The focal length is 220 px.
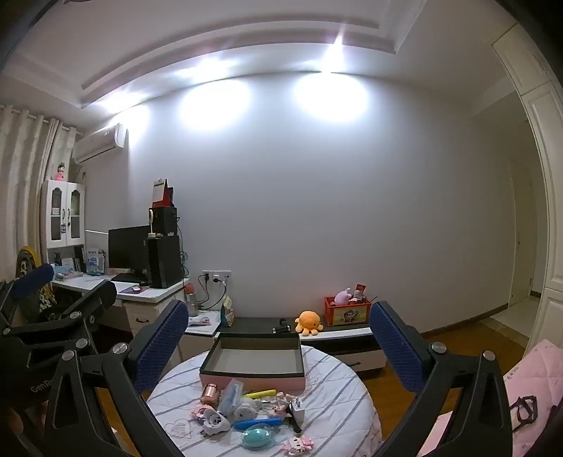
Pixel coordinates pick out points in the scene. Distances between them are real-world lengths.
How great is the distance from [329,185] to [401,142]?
32.24 inches

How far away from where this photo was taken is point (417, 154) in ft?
4.998

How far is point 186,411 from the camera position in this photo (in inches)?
14.02

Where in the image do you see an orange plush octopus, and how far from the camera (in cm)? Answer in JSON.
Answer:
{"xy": [309, 322], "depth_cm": 135.7}

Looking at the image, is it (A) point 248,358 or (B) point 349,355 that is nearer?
(A) point 248,358

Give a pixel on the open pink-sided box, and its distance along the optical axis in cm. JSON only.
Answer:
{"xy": [253, 362], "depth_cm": 59.4}

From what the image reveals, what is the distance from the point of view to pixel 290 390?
0.461 m

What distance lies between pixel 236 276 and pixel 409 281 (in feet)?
4.760

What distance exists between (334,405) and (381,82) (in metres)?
2.363

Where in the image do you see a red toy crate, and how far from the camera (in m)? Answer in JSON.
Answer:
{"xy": [347, 311], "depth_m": 1.423}

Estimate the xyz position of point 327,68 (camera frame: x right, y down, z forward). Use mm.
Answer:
(452, -1559, 1455)

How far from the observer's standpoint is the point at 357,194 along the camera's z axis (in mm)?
1577

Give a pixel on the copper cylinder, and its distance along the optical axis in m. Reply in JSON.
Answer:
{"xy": [210, 394], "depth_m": 0.406}

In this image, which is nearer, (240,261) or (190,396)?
(190,396)

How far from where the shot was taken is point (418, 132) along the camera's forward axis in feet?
4.937

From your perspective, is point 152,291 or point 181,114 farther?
point 181,114

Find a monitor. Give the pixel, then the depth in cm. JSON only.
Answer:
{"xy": [128, 251], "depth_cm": 151.8}

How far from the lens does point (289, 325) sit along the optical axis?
1.464 meters

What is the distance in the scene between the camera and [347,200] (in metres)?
1.583

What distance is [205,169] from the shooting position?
1.620m

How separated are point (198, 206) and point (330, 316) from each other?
4.277ft

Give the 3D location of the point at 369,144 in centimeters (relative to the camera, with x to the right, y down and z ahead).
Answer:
(76.3, -79.7, 154.4)
